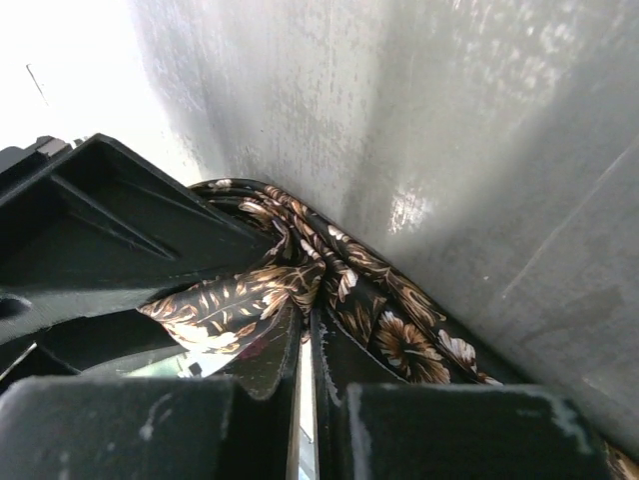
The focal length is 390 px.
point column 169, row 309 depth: 0.128 m
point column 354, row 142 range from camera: 0.091 m
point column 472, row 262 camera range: 0.080 m
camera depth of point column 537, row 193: 0.062 m
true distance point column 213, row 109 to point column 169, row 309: 0.074 m
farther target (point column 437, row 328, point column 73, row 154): point column 73, row 154
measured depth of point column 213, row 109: 0.144 m
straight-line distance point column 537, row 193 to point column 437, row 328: 0.043 m
